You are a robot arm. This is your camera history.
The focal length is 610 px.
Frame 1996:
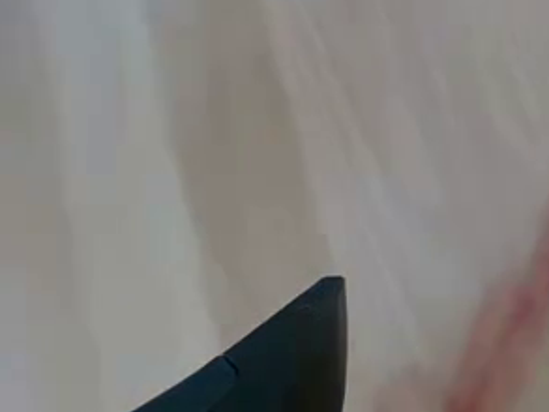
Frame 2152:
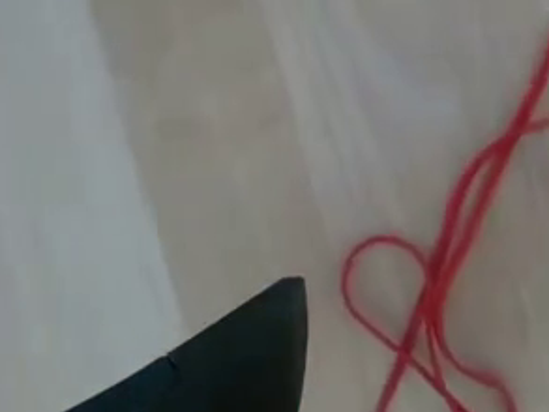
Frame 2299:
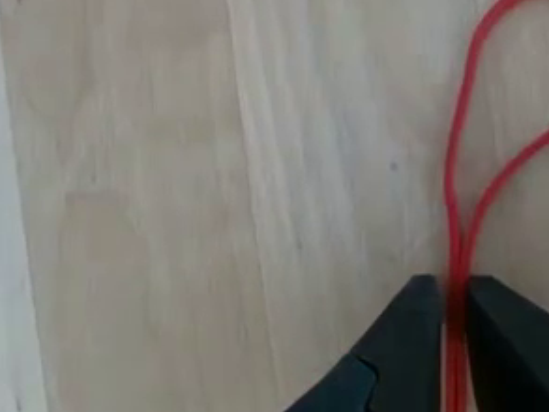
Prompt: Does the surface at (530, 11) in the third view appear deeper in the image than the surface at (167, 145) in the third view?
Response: no

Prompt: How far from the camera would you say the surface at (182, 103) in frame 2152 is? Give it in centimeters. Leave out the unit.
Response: 17.9

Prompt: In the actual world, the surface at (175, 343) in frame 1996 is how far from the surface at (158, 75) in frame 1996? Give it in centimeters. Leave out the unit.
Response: 10.4

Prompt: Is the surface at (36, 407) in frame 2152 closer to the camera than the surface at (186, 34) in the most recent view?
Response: no

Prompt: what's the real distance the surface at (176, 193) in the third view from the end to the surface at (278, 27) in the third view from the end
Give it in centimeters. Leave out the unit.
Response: 7.4

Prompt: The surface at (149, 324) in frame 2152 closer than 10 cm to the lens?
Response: no

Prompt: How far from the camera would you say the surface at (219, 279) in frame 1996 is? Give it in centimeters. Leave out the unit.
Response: 22.5

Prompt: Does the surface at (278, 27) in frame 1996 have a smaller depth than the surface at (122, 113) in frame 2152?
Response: no

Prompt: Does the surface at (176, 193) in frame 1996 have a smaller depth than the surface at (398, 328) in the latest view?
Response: no

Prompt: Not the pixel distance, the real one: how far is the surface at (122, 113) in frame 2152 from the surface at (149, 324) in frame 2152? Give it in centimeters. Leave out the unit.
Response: 6.1

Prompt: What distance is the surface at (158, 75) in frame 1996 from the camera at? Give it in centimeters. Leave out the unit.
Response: 25.1

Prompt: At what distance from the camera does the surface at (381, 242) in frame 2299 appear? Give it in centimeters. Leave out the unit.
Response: 11.0

